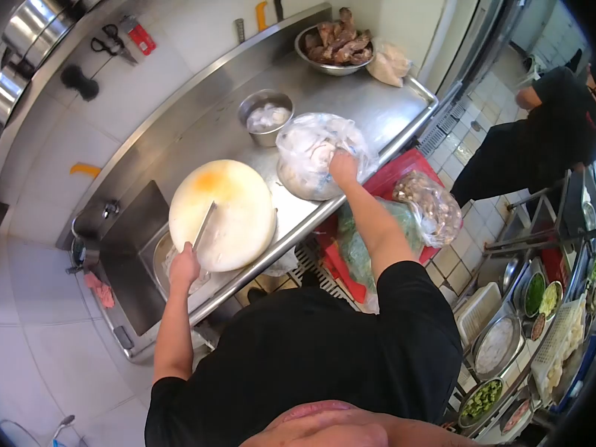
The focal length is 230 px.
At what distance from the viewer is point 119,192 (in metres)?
0.79

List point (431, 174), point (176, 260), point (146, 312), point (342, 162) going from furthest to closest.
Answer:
point (146, 312)
point (431, 174)
point (342, 162)
point (176, 260)

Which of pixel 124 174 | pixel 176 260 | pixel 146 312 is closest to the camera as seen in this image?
pixel 176 260

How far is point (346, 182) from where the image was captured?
2.033ft

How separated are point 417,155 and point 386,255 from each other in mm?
740

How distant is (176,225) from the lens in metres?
0.68

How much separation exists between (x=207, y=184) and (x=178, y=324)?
17.74 inches

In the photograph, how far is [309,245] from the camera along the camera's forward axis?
1.46 meters

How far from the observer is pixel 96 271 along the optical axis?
2.436ft

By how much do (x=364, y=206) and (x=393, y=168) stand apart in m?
0.54

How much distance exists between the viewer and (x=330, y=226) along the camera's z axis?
37.10 inches

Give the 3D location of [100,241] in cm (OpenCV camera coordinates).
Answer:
(-96.4, 10.6, 81.9)

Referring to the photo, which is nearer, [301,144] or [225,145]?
[301,144]

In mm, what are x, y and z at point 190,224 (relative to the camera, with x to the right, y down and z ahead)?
(-341, 6, 676)

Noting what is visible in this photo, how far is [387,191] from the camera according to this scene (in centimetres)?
101.6

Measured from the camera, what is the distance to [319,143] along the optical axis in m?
0.73

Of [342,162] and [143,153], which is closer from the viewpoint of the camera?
[342,162]

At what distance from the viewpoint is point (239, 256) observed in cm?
68.4

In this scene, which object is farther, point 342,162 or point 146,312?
point 146,312

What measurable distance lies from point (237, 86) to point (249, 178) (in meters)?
0.50

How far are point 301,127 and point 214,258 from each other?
49.6 cm

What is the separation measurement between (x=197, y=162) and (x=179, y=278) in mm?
608

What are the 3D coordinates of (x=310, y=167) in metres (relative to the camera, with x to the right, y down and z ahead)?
(0.037, -0.160, 0.653)
